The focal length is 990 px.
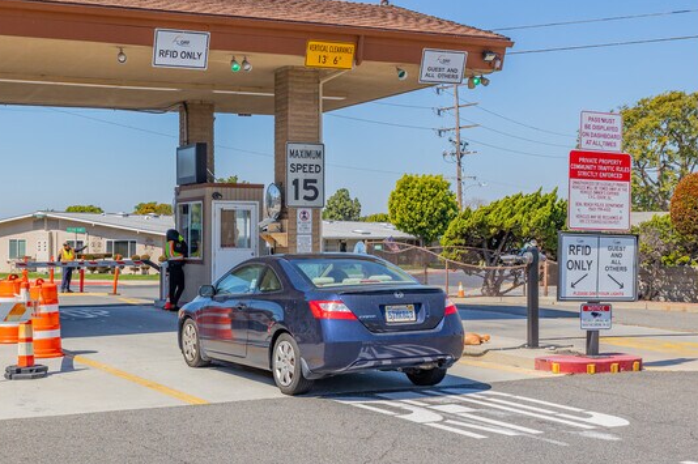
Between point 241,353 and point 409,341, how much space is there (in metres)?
2.13

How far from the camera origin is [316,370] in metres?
9.58

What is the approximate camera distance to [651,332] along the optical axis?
18.0 meters

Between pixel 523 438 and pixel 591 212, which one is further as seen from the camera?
pixel 591 212

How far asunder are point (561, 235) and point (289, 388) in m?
4.29

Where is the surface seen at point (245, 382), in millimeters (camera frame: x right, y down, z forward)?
(-1163, 1682, 11009)

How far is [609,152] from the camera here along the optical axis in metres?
12.5

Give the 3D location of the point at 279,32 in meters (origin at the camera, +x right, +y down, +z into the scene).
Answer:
(-1.17, -3.35, 16.48)

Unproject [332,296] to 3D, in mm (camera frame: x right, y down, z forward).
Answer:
(-162, 632, 9733)

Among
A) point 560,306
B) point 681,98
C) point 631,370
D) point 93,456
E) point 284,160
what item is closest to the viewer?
point 93,456

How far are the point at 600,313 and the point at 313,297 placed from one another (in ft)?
14.3

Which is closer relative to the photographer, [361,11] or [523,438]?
[523,438]

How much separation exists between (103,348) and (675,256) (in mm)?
20177

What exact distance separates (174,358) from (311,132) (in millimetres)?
6489

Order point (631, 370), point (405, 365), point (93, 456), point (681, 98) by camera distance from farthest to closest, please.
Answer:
point (681, 98)
point (631, 370)
point (405, 365)
point (93, 456)

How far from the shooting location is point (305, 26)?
16522 millimetres

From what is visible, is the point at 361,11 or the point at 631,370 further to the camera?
the point at 361,11

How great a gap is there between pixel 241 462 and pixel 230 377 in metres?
4.42

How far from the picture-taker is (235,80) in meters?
19.9

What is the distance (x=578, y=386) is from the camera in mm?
10916

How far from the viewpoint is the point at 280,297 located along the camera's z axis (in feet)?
33.8

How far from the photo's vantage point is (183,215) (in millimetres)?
21486

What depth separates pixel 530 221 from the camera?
31.4 meters
